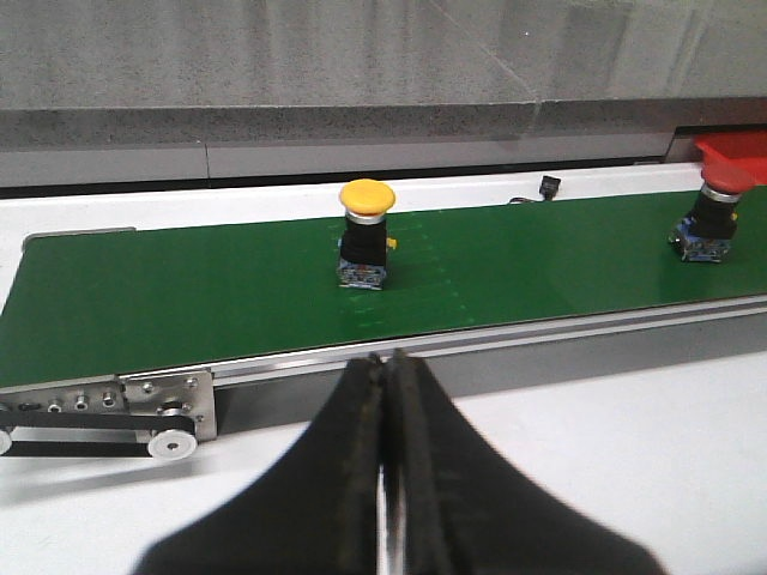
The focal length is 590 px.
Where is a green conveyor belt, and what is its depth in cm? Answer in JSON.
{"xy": [121, 302], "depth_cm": 39.6}
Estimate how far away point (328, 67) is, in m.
0.71
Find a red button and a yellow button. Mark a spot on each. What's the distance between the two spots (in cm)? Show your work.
Red button: at (725, 179), depth ≈ 45.0 cm
Yellow button: at (363, 197), depth ≈ 39.8 cm
Gap across the image ≈ 27.4 cm
Depth gap = 45.0 - 39.8 = 5.2 cm
Total distance = √(gap across the image² + depth gap²) = √(27.4² + 5.2²) = 27.9 cm
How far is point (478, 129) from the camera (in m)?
0.68
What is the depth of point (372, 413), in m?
0.10
